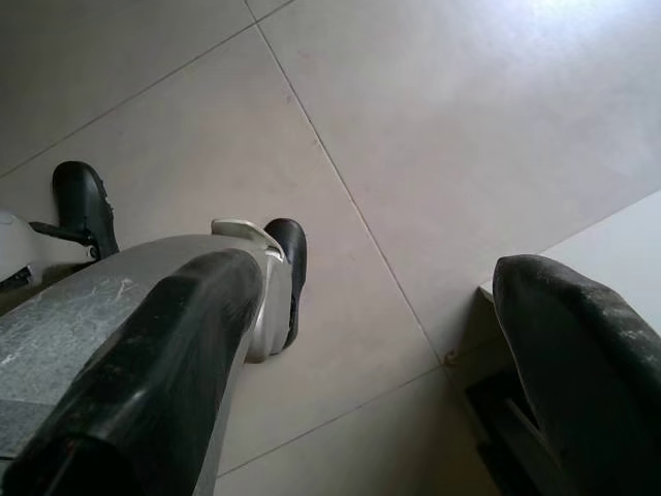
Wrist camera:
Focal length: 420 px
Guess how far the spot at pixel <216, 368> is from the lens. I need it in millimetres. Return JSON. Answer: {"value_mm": 77}
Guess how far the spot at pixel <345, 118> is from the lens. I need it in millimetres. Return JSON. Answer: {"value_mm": 623}
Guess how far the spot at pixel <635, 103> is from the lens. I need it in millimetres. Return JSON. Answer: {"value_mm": 620}
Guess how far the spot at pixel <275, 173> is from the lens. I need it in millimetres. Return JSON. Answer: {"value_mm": 631}
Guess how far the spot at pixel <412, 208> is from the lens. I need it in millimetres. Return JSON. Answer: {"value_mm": 643}
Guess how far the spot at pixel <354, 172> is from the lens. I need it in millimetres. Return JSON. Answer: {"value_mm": 633}
